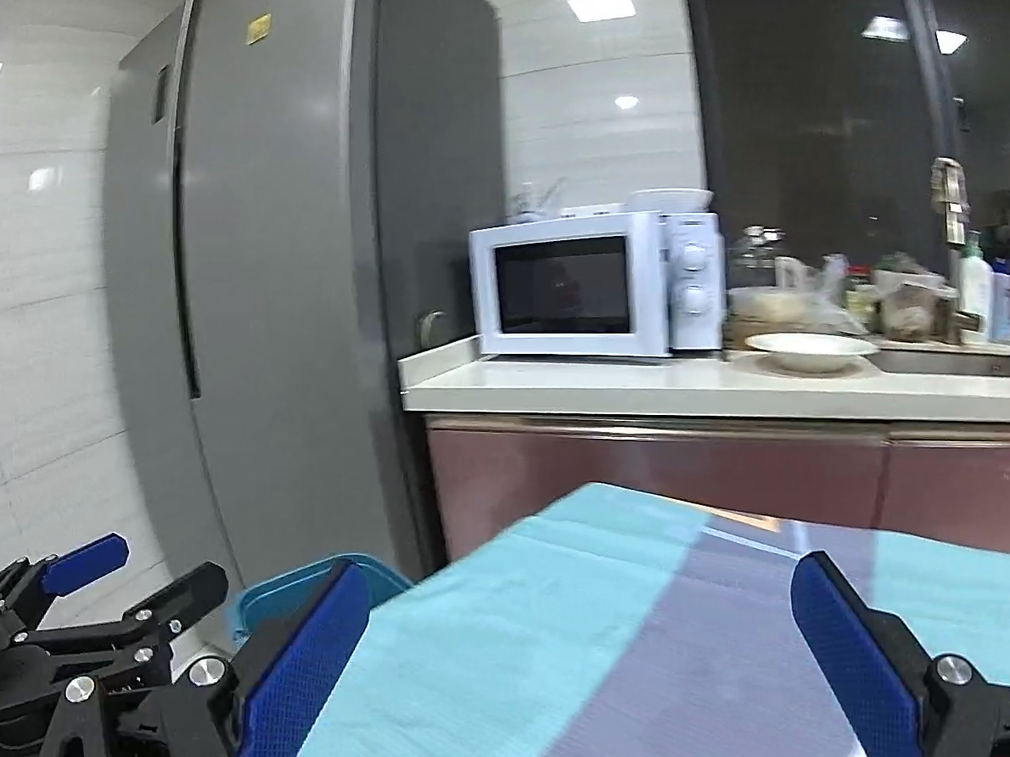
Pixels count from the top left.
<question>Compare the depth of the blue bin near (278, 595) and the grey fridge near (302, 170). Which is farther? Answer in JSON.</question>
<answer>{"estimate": "grey fridge"}</answer>
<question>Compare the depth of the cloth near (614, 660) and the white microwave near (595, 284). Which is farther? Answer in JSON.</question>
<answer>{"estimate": "white microwave"}</answer>
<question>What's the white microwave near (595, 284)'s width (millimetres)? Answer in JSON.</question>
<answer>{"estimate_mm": 238}</answer>
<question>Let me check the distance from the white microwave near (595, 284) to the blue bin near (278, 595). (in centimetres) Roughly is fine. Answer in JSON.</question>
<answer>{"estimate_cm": 68}</answer>
